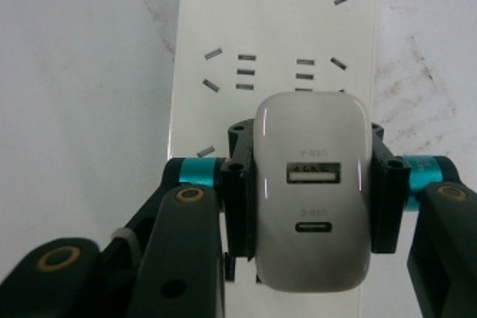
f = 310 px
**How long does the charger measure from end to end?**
~6.1 centimeters

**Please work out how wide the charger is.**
~3.3 centimeters

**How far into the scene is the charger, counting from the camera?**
~9.2 centimeters

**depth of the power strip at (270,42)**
~13.3 centimeters

